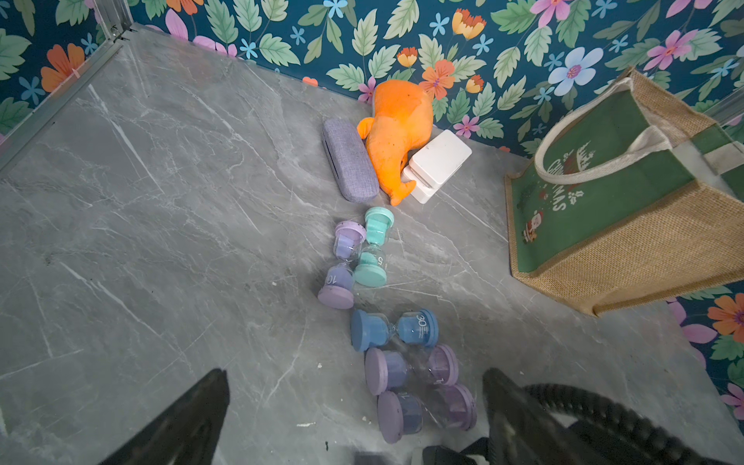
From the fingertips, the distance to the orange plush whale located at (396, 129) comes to 400 mm.
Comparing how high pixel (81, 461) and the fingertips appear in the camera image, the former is lower.
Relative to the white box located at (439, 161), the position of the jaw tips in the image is lower.
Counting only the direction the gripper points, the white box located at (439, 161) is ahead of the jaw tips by 388 mm.
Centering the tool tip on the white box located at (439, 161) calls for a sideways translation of 137 mm to the right.
